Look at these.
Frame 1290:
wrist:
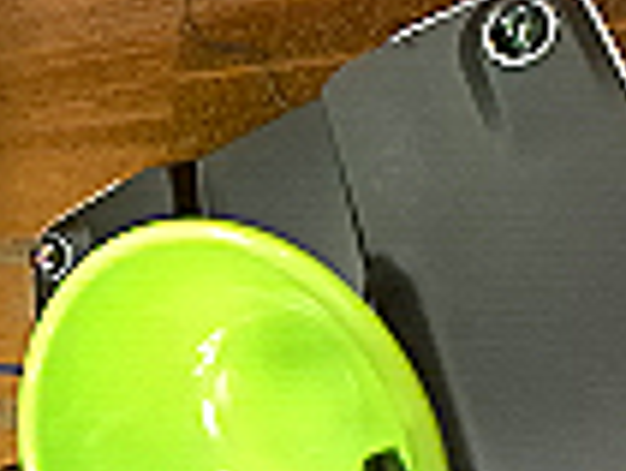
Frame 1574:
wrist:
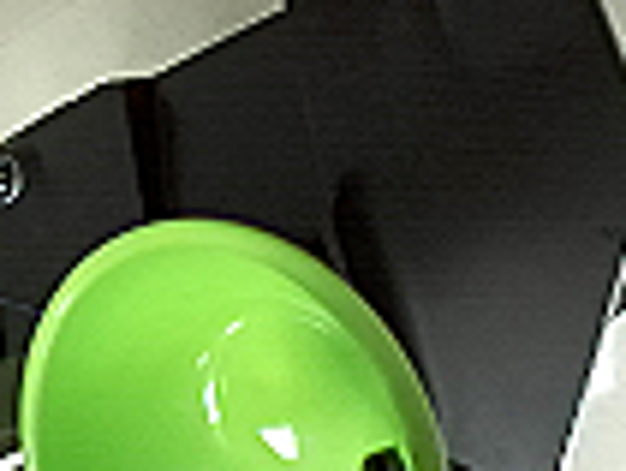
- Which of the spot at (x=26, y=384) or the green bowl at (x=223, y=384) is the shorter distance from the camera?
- the spot at (x=26, y=384)
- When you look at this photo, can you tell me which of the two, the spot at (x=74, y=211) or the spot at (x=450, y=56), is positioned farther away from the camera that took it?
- the spot at (x=74, y=211)
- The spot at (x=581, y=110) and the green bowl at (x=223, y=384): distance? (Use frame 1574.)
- approx. 32.1 centimetres
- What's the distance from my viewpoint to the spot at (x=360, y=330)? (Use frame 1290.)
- approx. 12.3 centimetres
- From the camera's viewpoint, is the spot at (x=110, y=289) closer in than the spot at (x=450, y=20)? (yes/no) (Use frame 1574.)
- yes
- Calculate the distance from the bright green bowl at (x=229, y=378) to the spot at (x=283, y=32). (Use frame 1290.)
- approx. 78.1 centimetres
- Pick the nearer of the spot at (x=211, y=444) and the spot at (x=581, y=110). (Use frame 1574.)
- the spot at (x=211, y=444)
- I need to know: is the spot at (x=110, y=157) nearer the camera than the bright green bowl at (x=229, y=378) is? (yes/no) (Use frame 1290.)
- no
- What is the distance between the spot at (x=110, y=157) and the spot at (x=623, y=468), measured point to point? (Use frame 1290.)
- approx. 90.6 centimetres
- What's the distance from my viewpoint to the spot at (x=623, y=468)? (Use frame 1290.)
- approx. 34.8 centimetres
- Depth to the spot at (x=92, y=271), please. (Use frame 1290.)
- approx. 13.2 centimetres
